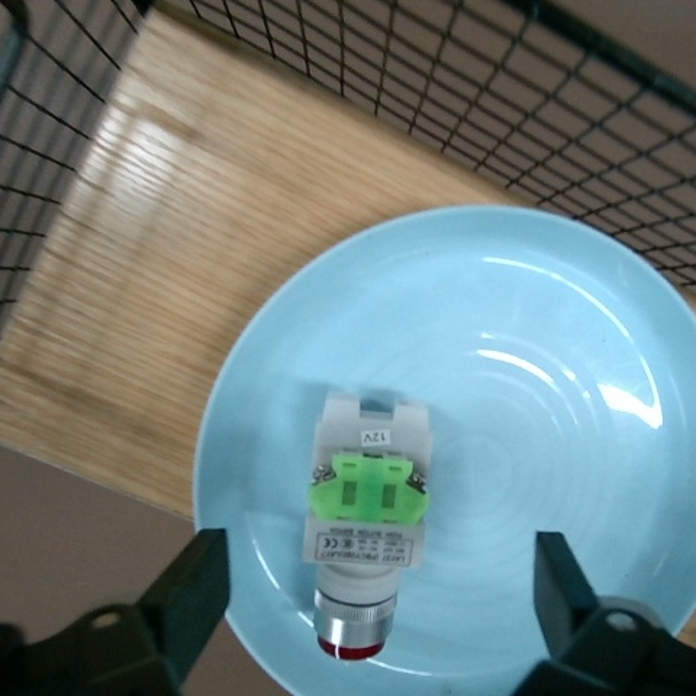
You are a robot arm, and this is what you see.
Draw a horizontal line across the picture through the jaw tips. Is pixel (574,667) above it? no
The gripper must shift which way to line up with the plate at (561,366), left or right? right
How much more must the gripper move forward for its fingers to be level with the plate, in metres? ~0.044 meters
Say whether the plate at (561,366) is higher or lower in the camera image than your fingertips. higher
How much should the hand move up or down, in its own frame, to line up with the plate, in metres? up: 0.054 meters
